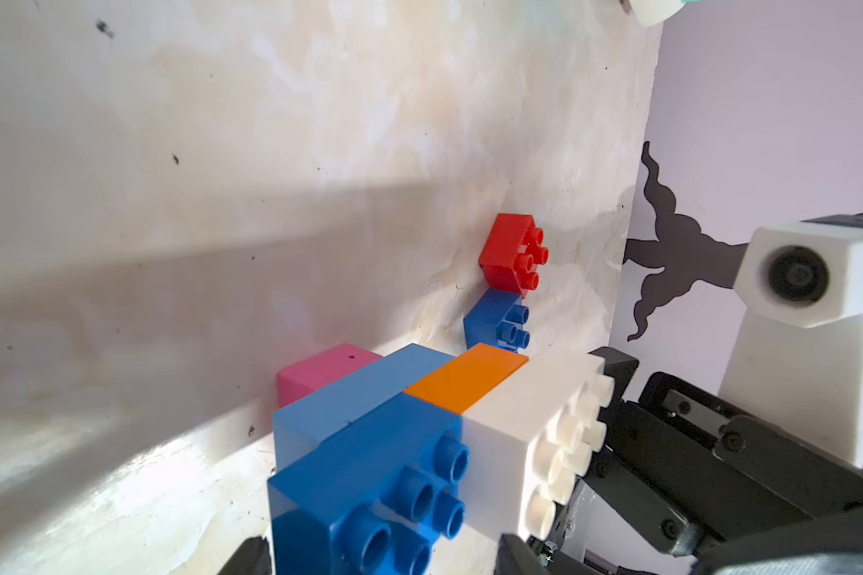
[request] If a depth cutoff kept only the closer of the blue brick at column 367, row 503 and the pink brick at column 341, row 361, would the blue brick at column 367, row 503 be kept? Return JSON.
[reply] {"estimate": "yes"}
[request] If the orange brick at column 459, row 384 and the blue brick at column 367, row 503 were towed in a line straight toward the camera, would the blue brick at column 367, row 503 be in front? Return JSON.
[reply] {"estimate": "yes"}
